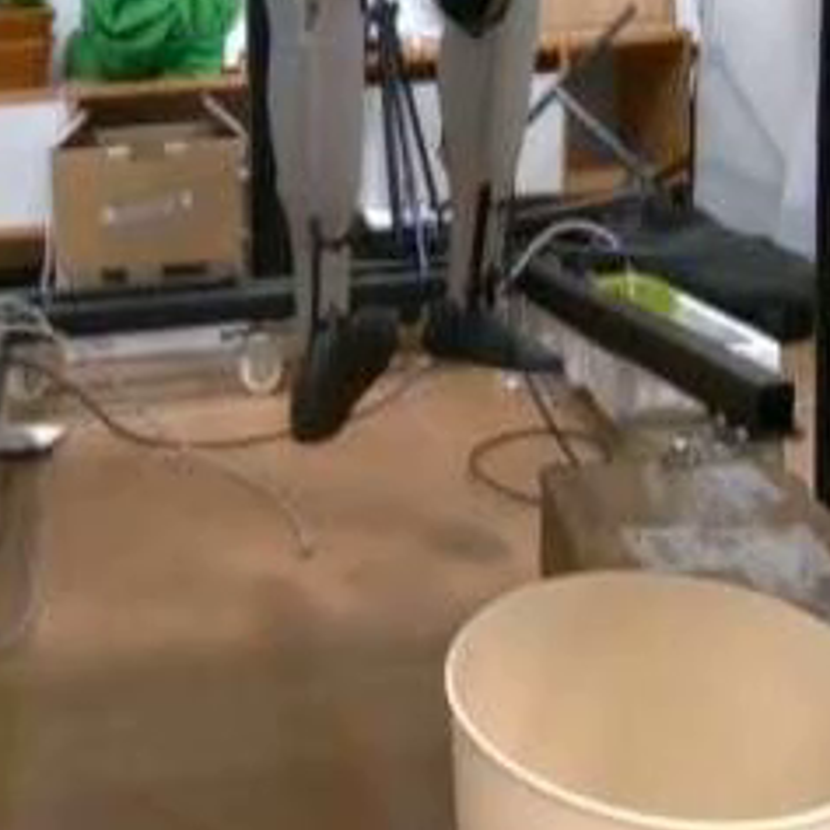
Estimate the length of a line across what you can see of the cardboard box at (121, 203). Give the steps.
Actual size ≈ 34.8 cm
Edge pixels: (55, 208), (244, 196)
Size in the image = √((244 − 55)² + (208 − 196)²) = 189 px
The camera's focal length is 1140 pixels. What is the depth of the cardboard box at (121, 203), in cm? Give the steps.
Depth = focal length × actual size ÷ size in the image = 1140 × 34.8 ÷ 189 = 209.9 cm
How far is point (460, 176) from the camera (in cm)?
132.0
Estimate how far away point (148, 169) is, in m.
2.08
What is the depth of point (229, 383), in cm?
199.8
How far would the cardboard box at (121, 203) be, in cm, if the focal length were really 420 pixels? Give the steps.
Depth = focal length × actual size ÷ size in the image = 420 × 34.8 ÷ 189 = 77.3 cm
